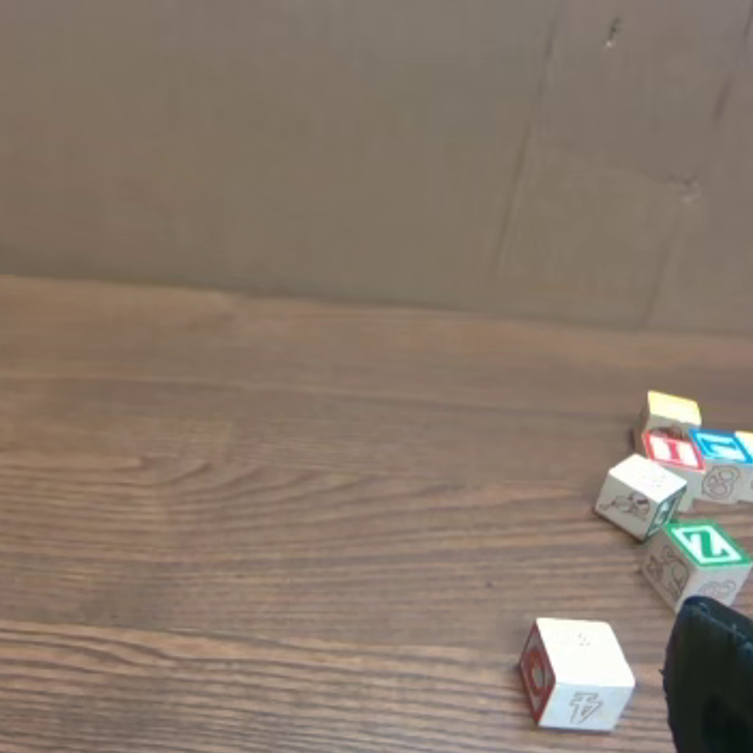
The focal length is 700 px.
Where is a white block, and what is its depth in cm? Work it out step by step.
Location: (573, 666)
Opposite edges: (521, 671), (633, 678)
Span in the image = sqrt((633 - 521)^2 + (678 - 671)^2) = 112 px
Real span ≈ 4.2 cm
Distance = focal length * real span / span in the image = 700 * 4.2 / 112 = 26.2 cm
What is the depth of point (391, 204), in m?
0.573
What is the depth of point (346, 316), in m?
0.587
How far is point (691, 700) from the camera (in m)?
0.082
